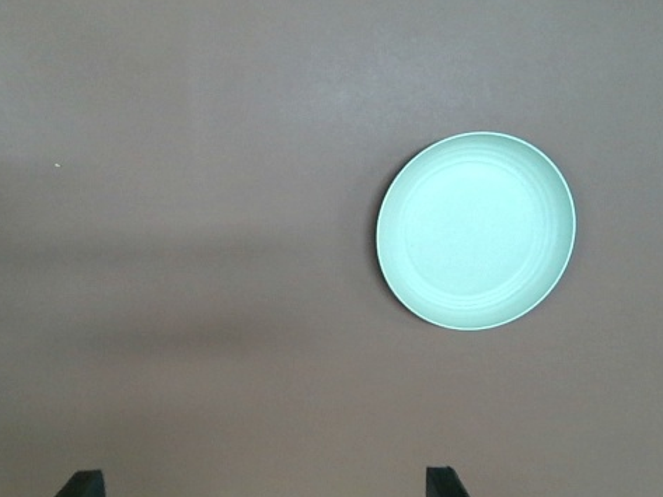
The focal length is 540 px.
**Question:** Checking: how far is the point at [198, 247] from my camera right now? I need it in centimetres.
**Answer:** 63 cm

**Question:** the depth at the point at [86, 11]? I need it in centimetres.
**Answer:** 58 cm

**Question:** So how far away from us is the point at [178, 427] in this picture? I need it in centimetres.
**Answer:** 67 cm

